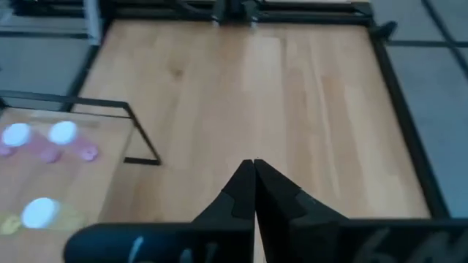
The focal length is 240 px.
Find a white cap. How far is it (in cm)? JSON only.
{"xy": [63, 131], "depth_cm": 26.2}
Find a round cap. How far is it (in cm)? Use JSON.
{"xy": [41, 210], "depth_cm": 22.0}
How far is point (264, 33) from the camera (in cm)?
64.5
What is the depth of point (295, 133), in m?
0.494
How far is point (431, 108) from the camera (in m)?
1.480
